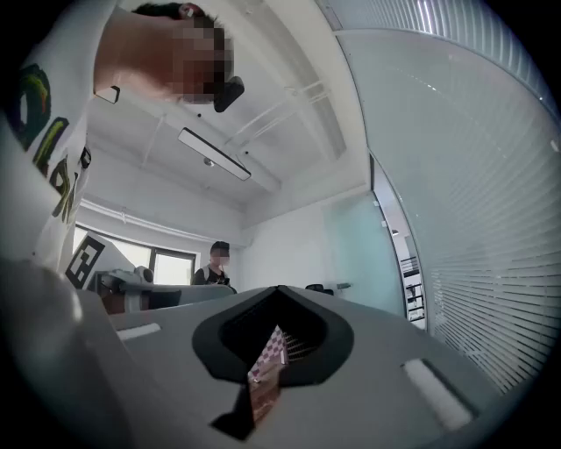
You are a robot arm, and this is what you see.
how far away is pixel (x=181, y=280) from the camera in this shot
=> 7.6 ft
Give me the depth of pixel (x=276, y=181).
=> 10.7 ft
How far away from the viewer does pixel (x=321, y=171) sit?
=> 9.3 ft
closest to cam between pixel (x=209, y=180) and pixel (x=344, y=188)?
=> Pixel (x=344, y=188)
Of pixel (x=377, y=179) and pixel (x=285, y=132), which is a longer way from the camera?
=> Pixel (x=285, y=132)
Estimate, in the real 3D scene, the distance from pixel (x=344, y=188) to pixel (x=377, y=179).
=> 2.5 ft
